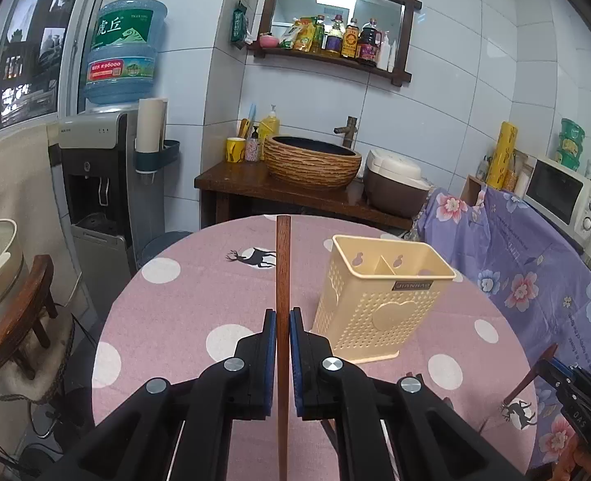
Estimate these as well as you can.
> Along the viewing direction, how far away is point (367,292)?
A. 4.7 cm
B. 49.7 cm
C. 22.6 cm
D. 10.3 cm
C. 22.6 cm
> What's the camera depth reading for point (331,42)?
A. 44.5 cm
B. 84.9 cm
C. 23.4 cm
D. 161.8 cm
B. 84.9 cm
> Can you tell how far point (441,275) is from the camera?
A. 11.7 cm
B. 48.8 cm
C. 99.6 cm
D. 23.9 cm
D. 23.9 cm
